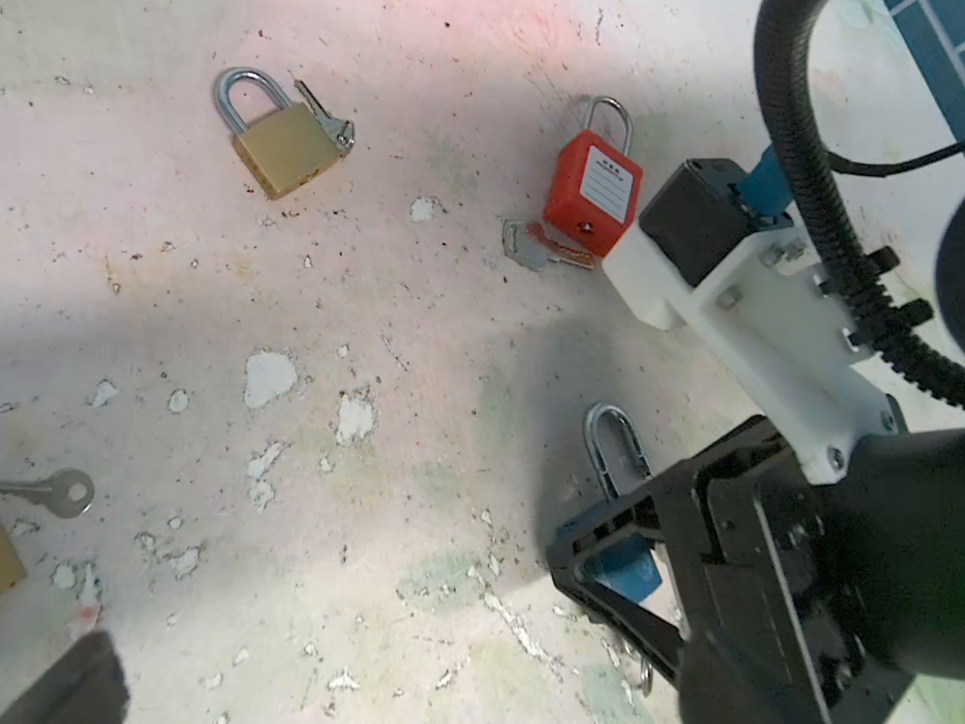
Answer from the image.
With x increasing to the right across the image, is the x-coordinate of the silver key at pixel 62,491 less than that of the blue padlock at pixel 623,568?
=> Yes.
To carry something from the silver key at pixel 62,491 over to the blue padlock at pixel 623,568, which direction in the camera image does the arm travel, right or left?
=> Right.
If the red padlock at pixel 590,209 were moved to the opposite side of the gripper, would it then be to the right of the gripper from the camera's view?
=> No.
